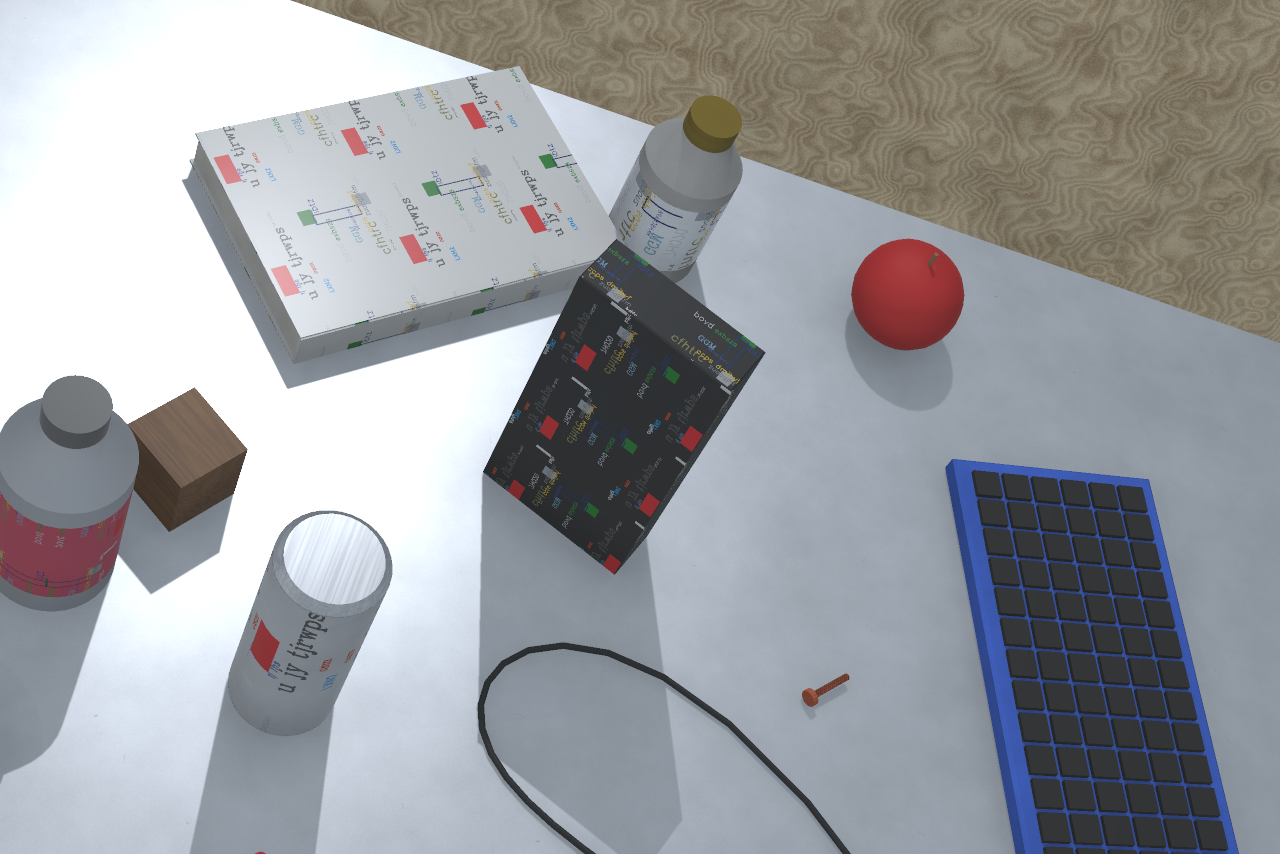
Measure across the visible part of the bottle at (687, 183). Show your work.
True size: about 5.6 cm
Edge pixels: (638, 156), (726, 206)
Size in pixels = sqrt((726 - 638)^2 + (206 - 156)^2) = 101 px
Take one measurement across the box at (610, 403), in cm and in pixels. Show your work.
True size: about 9.4 cm
Edge pixels: (539, 357), (696, 459)
Size in pixels = sqrt((696 - 539)^2 + (459 - 357)^2) = 187 px
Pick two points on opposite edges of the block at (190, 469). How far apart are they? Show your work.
True size: about 5.7 cm
Edge pixels: (154, 409), (212, 505)
Size in pixels = sqrt((212 - 154)^2 + (505 - 409)^2) = 112 px
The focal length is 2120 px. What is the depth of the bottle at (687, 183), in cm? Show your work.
Depth = focal length * true size / size in pixels = 2120 * 5.6 / 101 = 117.5 cm
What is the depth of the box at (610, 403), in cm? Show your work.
Depth = focal length * true size / size in pixels = 2120 * 9.4 / 187 = 106.6 cm
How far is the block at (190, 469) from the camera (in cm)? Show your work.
Depth = focal length * true size / size in pixels = 2120 * 5.7 / 112 = 107.9 cm
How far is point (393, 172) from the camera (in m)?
1.195
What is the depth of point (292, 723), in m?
1.005
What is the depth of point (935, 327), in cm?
123.8
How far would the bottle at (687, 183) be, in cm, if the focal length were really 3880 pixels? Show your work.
Depth = focal length * true size / size in pixels = 3880 * 5.6 / 101 = 215.1 cm
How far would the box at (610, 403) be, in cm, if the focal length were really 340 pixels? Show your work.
Depth = focal length * true size / size in pixels = 340 * 9.4 / 187 = 17.1 cm
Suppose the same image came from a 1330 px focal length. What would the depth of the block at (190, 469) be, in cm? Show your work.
Depth = focal length * true size / size in pixels = 1330 * 5.7 / 112 = 67.7 cm
